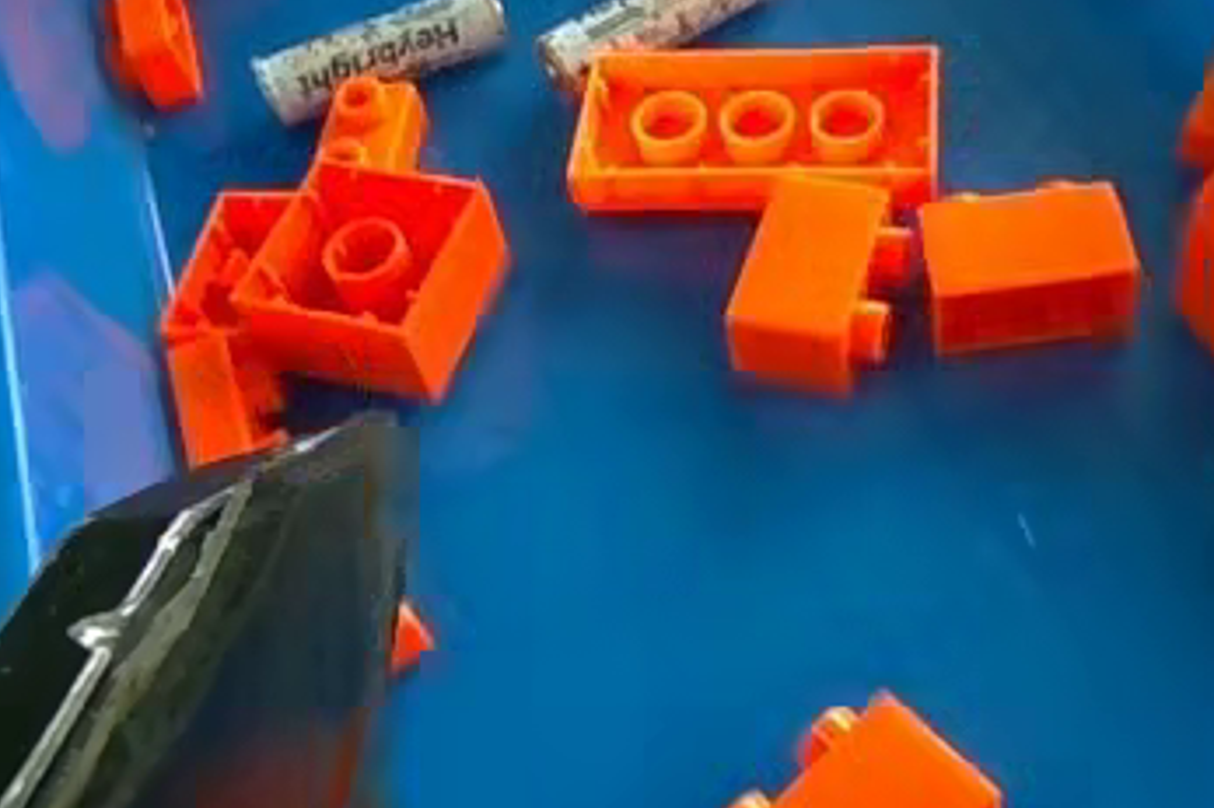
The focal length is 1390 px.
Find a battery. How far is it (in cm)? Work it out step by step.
Location: (456, 26)
Endpoints: (266, 96), (502, 8)
Size in pixels = √((502 − 266)² + (96 − 8)²) = 252 px
Actual size ≈ 4.6 cm
Depth = focal length × actual size / size in pixels = 1390 × 4.6 / 252 = 25.4 cm
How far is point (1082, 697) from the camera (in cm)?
17.7
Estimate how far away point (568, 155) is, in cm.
24.8
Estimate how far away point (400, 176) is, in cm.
21.9
